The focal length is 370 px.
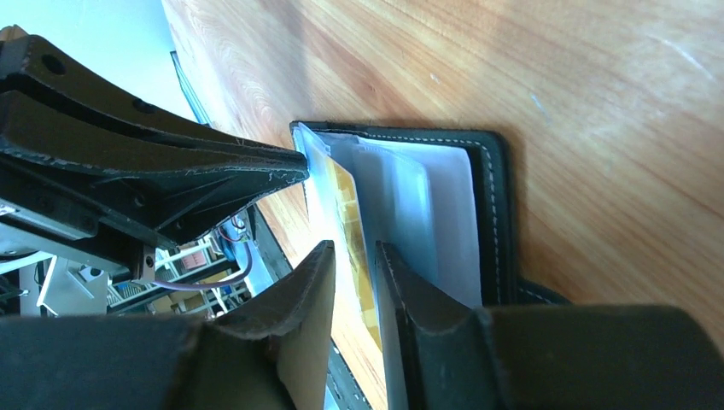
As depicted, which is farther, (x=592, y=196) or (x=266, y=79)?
(x=266, y=79)

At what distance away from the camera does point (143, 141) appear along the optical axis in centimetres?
14.9

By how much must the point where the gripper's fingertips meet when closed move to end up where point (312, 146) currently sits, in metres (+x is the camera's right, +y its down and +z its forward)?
(-0.016, -0.046, 0.029)

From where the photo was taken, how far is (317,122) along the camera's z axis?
18.7 centimetres

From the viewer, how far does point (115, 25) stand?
23.09 inches

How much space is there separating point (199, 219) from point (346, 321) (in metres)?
0.14

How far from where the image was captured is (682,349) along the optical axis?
31 mm

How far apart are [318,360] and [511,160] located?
0.233ft

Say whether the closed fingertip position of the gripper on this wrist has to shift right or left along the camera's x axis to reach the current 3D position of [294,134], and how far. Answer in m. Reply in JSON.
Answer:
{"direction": "left", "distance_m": 0.030}

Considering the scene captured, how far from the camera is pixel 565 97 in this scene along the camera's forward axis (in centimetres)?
7.2

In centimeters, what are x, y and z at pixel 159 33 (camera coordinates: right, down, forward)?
(-34.5, -29.4, 63.0)

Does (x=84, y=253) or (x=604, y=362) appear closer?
(x=604, y=362)

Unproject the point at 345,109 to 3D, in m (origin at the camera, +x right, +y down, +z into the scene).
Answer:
(-0.006, -0.040, 0.156)

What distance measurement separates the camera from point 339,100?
6.23 inches

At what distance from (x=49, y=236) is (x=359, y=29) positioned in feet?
0.46

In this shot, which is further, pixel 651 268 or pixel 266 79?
pixel 266 79

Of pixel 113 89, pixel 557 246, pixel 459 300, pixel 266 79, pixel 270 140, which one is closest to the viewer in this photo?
pixel 557 246

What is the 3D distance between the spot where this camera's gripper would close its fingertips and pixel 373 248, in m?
0.01

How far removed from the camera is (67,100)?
0.434 feet

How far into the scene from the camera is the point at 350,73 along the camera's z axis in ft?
0.46

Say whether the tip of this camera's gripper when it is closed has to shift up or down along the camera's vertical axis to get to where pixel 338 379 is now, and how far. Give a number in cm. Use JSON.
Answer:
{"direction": "down", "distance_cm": 15.6}

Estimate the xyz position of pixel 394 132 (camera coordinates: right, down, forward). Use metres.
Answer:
(0.012, -0.024, 0.124)

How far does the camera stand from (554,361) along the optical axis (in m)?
0.03

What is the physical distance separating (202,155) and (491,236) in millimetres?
127

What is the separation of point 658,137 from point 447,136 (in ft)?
0.16

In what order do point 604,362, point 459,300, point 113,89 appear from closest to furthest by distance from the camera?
point 604,362 → point 459,300 → point 113,89
